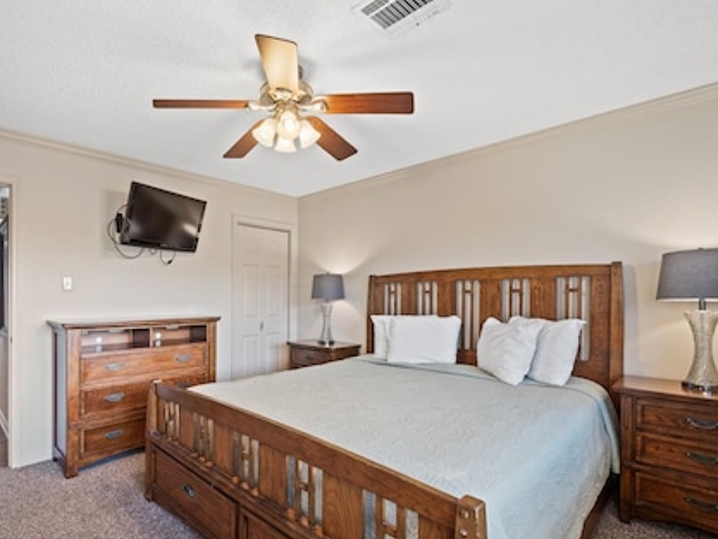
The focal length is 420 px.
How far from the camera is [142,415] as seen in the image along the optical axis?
3155 mm

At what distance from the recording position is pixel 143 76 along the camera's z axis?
2291 millimetres

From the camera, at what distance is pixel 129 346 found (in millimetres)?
3230

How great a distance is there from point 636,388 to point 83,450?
3582 millimetres

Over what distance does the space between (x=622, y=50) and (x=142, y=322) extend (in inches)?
138

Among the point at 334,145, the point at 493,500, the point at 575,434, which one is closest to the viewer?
the point at 493,500

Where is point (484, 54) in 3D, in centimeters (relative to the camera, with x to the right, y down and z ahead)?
(61, -106, 221)

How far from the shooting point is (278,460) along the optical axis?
166 cm

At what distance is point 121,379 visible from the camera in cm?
307

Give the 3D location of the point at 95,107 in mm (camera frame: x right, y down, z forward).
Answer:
(-1694, -1027, 2610)

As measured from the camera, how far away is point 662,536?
2263mm

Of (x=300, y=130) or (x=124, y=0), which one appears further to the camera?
(x=300, y=130)

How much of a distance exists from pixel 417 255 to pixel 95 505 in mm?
3093

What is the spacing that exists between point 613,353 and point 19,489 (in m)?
3.98

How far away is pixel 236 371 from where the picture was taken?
441 centimetres

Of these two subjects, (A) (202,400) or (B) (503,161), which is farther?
(B) (503,161)

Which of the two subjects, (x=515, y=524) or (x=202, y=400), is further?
(x=202, y=400)

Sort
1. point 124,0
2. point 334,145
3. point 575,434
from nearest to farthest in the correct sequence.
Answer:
point 124,0 < point 575,434 < point 334,145

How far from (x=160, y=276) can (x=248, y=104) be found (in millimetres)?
2320

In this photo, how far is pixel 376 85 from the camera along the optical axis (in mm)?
2475

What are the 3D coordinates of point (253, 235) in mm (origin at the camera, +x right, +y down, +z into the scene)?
(-1209, -376, 4680)

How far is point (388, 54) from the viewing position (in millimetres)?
2172

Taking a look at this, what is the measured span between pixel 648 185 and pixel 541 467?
2141 millimetres
